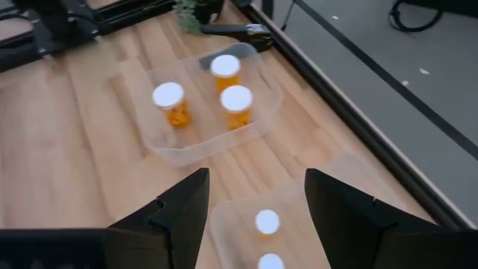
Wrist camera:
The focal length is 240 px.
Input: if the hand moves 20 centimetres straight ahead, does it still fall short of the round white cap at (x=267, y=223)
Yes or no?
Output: no
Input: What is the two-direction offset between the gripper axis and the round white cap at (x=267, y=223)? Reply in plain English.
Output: The planar move that aligns the end effector with the round white cap at (x=267, y=223) is 2.1 centimetres right and 12.8 centimetres down.
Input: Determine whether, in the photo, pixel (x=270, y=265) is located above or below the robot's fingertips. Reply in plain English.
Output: Pixel (x=270, y=265) appears below the robot's fingertips in the photo.
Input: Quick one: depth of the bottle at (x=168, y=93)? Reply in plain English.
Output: The scene depth at the bottle at (x=168, y=93) is 35.8 centimetres.
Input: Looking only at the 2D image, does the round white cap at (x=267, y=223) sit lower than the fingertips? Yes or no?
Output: Yes.
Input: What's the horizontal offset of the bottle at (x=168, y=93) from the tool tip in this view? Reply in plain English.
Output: The arm's lateral step to align the jaws with the bottle at (x=168, y=93) is 11.4 centimetres left.
